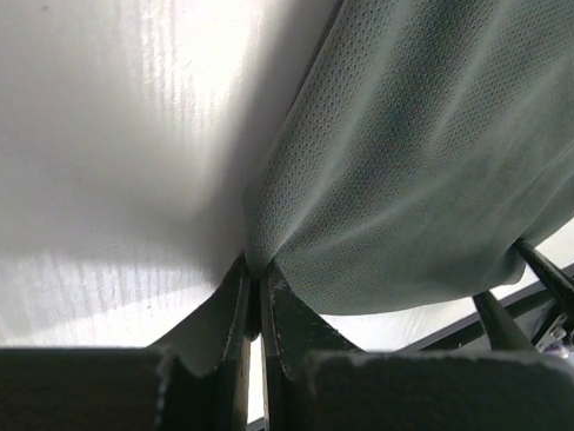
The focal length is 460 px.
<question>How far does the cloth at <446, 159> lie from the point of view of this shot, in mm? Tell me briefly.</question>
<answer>From the viewpoint of this photo, the cloth at <446, 159> is 164 mm away.</answer>
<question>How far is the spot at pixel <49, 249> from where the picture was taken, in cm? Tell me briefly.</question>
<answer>The spot at pixel <49, 249> has a depth from the camera of 10.8 cm.</answer>
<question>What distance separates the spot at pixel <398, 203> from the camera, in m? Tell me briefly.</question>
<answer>From the viewpoint of this photo, the spot at pixel <398, 203> is 0.166 m away.</answer>
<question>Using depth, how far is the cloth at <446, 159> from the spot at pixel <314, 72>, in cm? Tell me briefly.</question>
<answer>Between the cloth at <446, 159> and the spot at pixel <314, 72>, the distance is 7.1 cm.</answer>
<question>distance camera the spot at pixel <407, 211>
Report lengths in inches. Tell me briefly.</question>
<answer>Looking through the camera, the spot at pixel <407, 211> is about 6.9 in away.</answer>
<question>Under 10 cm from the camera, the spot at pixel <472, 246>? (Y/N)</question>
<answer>N</answer>
